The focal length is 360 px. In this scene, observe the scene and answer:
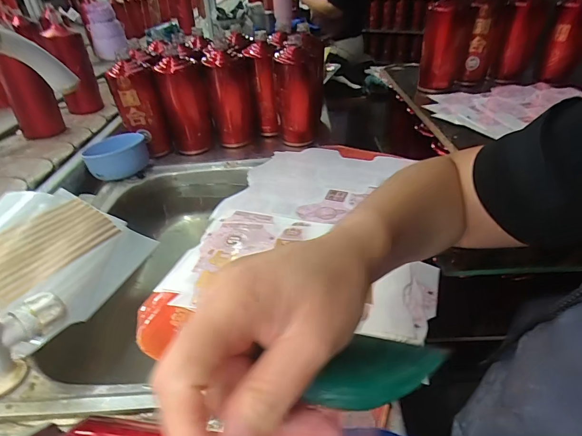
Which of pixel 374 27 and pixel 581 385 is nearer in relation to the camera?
pixel 581 385

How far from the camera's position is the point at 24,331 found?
330 millimetres

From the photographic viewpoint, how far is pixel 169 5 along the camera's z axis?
1.32 m

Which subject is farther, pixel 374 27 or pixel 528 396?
pixel 374 27

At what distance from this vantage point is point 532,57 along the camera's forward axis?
0.79 meters

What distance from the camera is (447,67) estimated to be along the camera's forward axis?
767mm

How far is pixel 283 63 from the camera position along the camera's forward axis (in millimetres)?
618

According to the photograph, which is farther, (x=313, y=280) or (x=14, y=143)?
(x=14, y=143)

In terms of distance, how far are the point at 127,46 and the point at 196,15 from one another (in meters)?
0.36

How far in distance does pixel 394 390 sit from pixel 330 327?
0.124ft

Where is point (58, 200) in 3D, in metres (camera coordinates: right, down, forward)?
(-0.340, -0.025, 0.525)

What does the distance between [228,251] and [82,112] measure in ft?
1.89

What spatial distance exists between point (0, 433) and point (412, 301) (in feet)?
1.28

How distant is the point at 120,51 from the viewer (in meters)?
1.06

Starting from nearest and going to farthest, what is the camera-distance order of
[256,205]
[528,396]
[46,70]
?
[528,396] < [46,70] < [256,205]

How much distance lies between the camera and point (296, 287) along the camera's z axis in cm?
15.1

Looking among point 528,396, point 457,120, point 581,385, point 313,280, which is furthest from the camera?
point 457,120

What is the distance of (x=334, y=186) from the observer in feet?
1.87

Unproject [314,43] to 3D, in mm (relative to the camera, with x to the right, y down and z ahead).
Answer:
(48, -359, 740)

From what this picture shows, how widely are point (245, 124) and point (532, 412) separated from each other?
25.40 inches

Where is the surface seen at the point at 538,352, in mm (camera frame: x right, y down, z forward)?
(149, 81, 216)

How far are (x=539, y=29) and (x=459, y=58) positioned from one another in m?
0.17

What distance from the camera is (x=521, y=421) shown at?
21.0 cm
